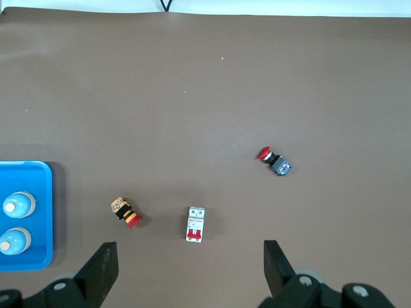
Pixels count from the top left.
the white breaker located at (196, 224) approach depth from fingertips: 38.3 centimetres
